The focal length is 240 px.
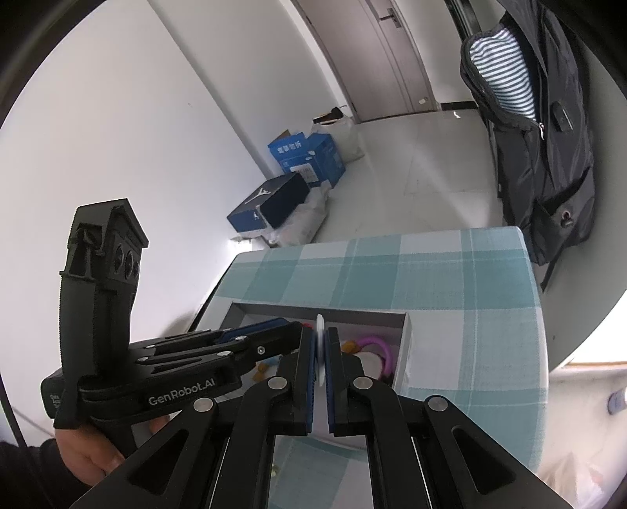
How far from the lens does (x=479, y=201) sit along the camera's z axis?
820 millimetres

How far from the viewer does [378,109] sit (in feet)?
6.299

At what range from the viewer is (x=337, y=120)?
4.156ft

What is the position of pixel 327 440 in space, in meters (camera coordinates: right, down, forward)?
(0.006, 0.145, 0.170)

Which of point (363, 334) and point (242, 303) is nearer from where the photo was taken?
point (363, 334)

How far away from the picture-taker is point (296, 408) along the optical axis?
2.69 inches

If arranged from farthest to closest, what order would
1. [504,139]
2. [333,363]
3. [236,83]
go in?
[236,83], [504,139], [333,363]

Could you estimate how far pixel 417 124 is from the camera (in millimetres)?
1576

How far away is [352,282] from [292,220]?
0.820 meters

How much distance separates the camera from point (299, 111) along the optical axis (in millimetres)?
1511

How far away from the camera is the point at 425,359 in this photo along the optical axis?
0.185 meters

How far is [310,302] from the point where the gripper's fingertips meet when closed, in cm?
15.4

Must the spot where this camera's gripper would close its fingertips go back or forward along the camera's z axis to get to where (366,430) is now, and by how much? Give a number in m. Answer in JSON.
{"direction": "back", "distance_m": 0.066}

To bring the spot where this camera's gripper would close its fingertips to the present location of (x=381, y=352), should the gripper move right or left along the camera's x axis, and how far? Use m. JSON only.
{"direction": "right", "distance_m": 0.049}

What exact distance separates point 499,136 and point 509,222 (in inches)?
6.42

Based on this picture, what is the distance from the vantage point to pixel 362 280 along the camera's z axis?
27.1 cm

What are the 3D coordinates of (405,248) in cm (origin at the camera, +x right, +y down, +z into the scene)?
(9.9, -2.7, 27.1)

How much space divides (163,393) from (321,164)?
135.2 centimetres

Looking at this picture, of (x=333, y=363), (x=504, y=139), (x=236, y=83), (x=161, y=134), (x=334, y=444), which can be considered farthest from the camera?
(x=236, y=83)

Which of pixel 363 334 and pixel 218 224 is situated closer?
pixel 363 334

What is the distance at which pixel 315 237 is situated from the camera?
111.1 centimetres

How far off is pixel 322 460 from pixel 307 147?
1.318 metres

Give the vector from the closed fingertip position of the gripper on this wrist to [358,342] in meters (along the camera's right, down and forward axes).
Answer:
(0.032, 0.025, 0.071)

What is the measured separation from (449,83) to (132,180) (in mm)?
2369

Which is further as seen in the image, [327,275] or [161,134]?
[161,134]

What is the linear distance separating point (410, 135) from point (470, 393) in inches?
70.76

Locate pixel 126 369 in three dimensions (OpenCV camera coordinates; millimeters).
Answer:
(-93, 47, 81)
